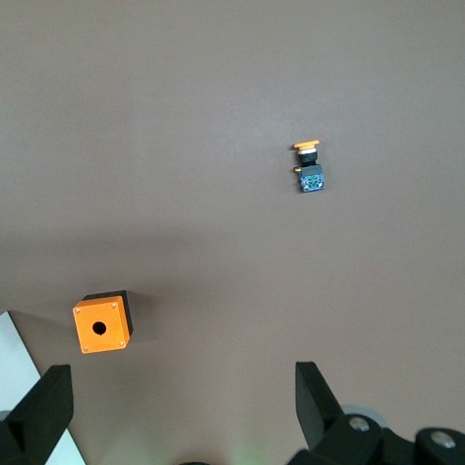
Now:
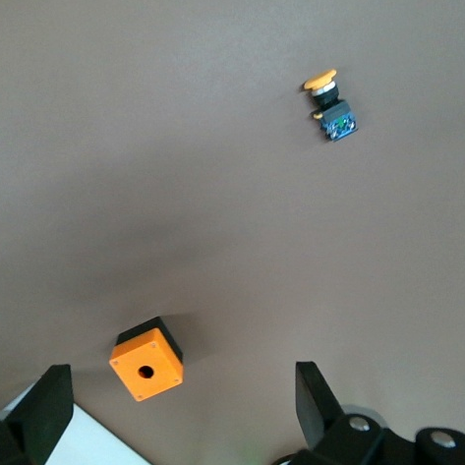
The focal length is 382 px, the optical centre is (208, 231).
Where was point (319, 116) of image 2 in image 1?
[299, 170]
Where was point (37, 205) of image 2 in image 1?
[65, 167]
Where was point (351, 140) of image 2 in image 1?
[317, 195]
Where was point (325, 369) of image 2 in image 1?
[248, 385]
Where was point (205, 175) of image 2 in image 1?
[201, 187]
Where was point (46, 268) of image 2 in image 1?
[50, 219]
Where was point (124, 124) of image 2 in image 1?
[154, 129]
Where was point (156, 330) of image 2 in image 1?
[120, 297]
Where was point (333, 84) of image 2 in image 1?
[315, 150]
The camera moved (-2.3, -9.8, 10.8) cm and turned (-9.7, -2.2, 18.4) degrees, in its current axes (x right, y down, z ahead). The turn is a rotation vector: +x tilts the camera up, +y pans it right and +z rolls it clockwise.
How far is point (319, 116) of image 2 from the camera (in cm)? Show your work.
In image 1: (299, 170)
Lens distortion: small
Without the rotation = (299, 170) rotated by (9.7, 2.2, -18.4) degrees = (283, 71)
Disparity in y = 71 − 116 = -45 px
Pixels from centre = 71 − 231 = -160 px
Depth = (focal length × move down − pixels from centre × move ahead) ÷ disparity = (382 × (-9.8) − (-160) × 10.8) ÷ (-45) = (-3743.6 − (-1728)) ÷ (-45) = -2015.6 ÷ (-45) = 44.8 cm
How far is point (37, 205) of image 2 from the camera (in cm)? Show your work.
In image 1: (65, 167)
Lens distortion: small
Without the rotation = (65, 167) rotated by (9.7, 2.2, -18.4) degrees = (53, 149)
Disparity in y = 149 − 205 = -56 px
Pixels from centre = 149 − 231 = -82 px
Depth = (focal length × move down − pixels from centre × move ahead) ÷ disparity = (382 × (-9.8) − (-82) × 10.8) ÷ (-56) = (-3743.6 − (-885.6)) ÷ (-56) = -2858 ÷ (-56) = 51.0 cm
